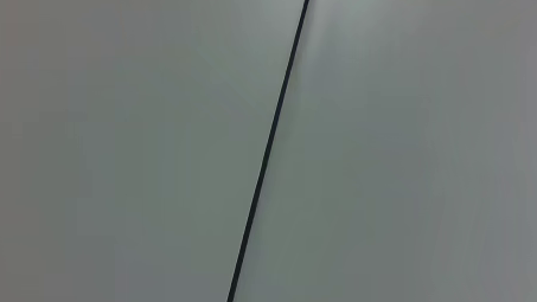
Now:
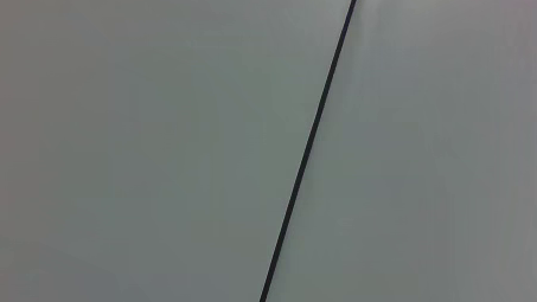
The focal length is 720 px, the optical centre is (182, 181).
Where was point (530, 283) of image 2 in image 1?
out of view
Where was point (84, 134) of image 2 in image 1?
[27, 198]
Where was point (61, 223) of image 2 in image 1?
[4, 293]
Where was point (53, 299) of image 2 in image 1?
out of view
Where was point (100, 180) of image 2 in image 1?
[44, 246]
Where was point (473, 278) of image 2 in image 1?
out of view
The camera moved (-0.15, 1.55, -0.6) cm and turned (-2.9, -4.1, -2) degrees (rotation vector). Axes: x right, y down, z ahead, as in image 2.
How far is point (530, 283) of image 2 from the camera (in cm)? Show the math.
Match in image 1: out of view, so can't triangulate
Depth ≈ 45.6 cm
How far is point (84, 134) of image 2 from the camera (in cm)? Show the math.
Match in image 1: (27, 198)
Lens distortion: small
Corrected for the turn = (27, 198) rotated by (2.9, 4.1, 2) degrees = (80, 157)
Disparity in y = 157 − 134 = 23 px
Pixels from centre = 157 − 181 = -24 px
Depth = (focal length × move down − pixels from centre × move ahead) / disparity = (720 × 1.55 − (-24) × (-0.6)) / 23 = (1116 − 14.4) / 23 = 1101.6 / 23 = 47.9 cm
